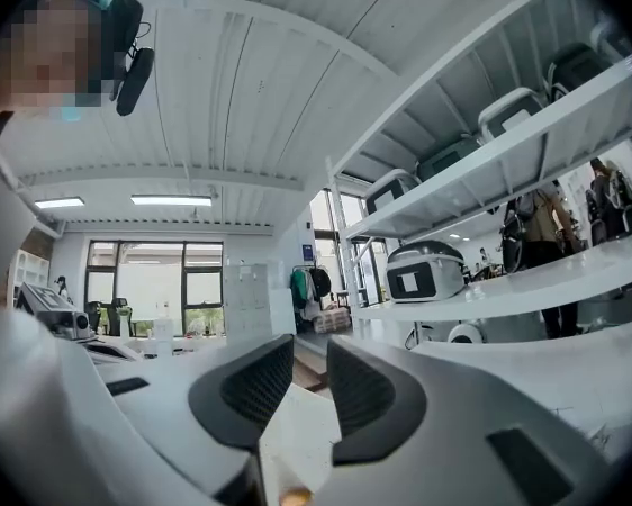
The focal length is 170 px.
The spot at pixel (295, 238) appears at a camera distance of 4.15 m.
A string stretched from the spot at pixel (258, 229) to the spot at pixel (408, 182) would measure 3.50 m.
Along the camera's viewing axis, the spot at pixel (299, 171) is 2.26 m out.
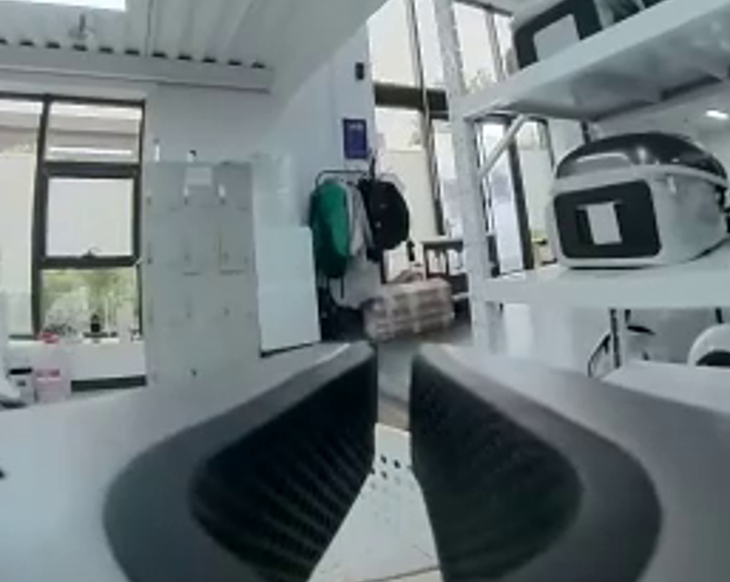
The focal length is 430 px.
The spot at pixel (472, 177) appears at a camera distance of 0.90 m.
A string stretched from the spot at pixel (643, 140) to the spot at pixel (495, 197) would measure 4.29 m.
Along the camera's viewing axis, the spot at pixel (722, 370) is 0.97 m out.
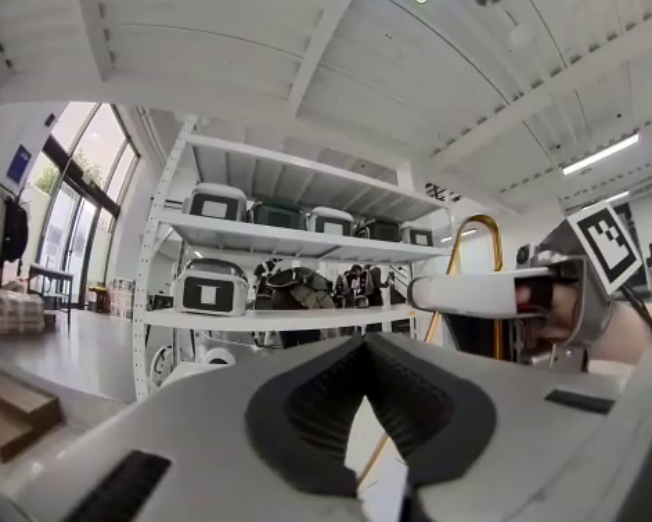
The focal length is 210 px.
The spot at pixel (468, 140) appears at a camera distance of 1.78 m.
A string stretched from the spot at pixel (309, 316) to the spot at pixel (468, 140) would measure 2.44 m.
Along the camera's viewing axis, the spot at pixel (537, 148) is 1.69 m out.
